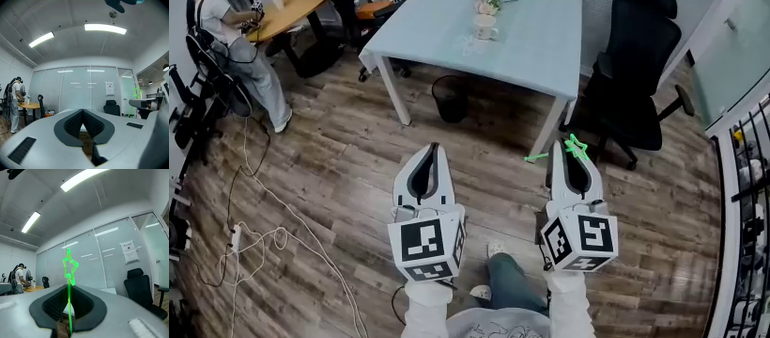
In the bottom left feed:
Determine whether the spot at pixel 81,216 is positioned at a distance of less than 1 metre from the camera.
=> no
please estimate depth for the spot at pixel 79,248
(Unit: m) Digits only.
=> 1.91
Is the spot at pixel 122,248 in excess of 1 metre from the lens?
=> yes
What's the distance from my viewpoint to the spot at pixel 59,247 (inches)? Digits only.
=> 91
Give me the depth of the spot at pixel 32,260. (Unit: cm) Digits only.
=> 271
